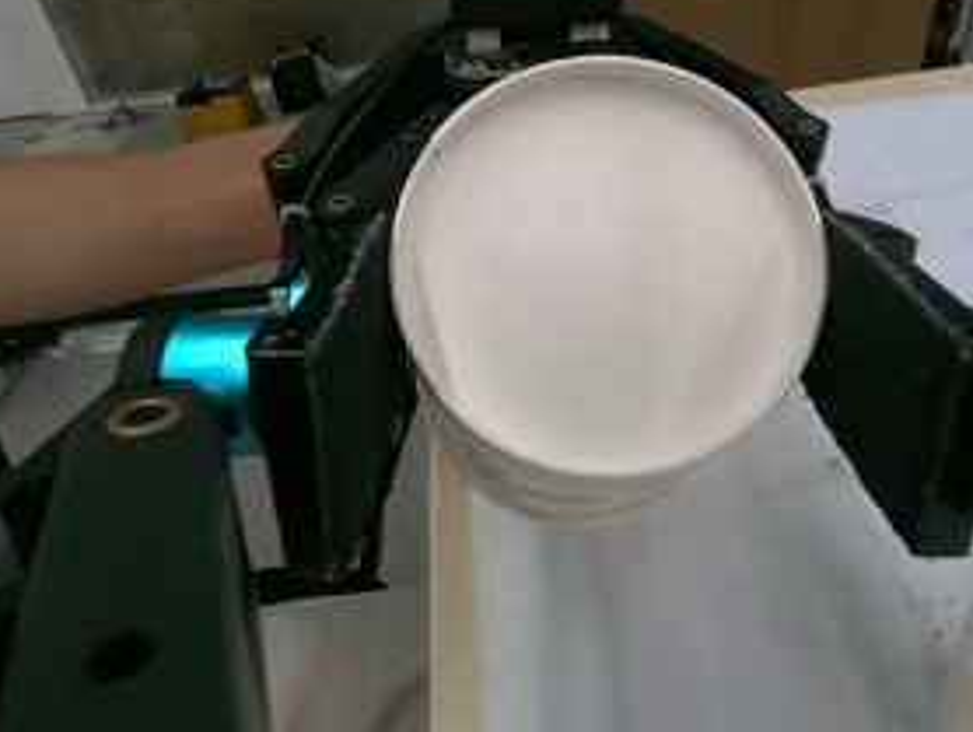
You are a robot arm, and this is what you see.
- Is the breadth of the smooth paper cup located at (x=610, y=246) smaller than 9 cm?
(A) No (B) Yes
- (B)
